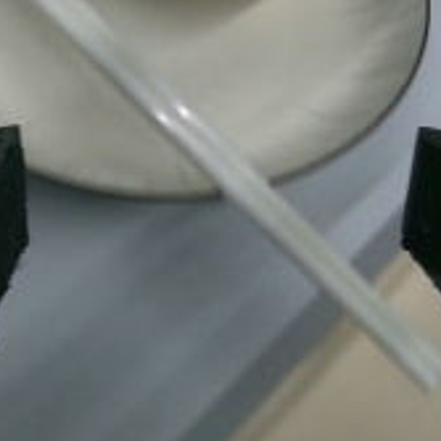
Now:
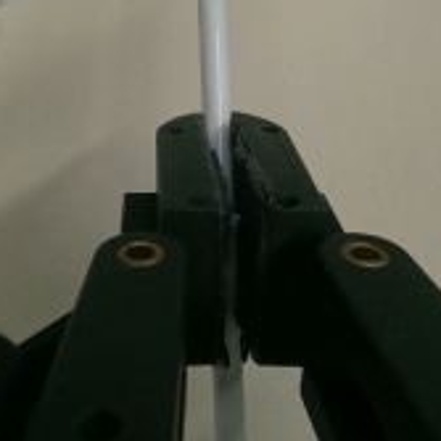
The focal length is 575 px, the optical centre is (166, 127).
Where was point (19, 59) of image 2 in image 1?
out of view
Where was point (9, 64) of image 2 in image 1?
out of view
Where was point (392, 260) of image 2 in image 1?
on the gripper
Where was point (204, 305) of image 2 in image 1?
on the gripper
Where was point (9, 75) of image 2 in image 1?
out of view
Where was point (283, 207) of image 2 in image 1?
on the gripper
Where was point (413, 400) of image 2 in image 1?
on the gripper
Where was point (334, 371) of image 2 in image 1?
on the gripper
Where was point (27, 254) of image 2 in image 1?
out of view
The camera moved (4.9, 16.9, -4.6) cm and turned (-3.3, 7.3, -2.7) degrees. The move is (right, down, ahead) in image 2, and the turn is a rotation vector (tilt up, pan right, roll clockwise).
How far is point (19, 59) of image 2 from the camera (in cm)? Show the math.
In image 1: out of view, so can't triangulate
Estimated depth ~ 16.5 cm
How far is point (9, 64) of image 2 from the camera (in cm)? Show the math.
In image 1: out of view, so can't triangulate
Estimated depth ~ 16.3 cm
